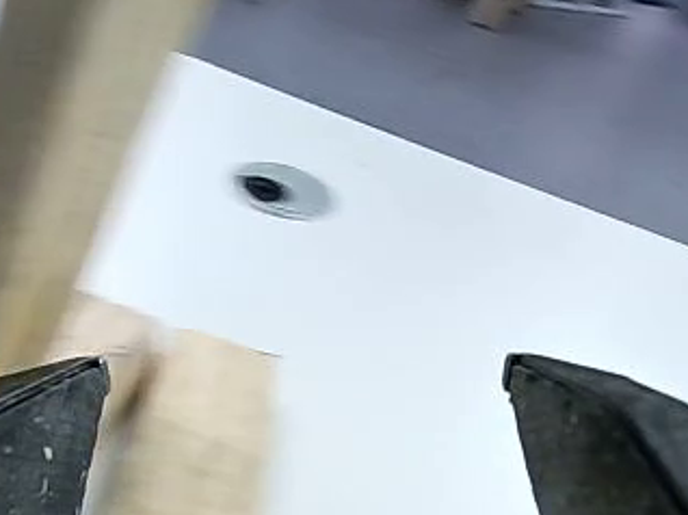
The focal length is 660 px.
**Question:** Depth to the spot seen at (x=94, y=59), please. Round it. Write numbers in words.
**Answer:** Eleven centimetres

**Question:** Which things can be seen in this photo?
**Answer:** A white tabletop with a round fitting that has a dark opening, a tan wood-like surface, a grey floor and two dark gripper fingers.

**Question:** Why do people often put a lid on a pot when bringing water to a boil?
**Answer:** The lid traps heat and steam, so the water boils sooner.

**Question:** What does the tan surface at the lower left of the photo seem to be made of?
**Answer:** Wood or wood-look laminate

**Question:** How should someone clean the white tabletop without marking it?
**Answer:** Wipe gently with a soft, damp cloth

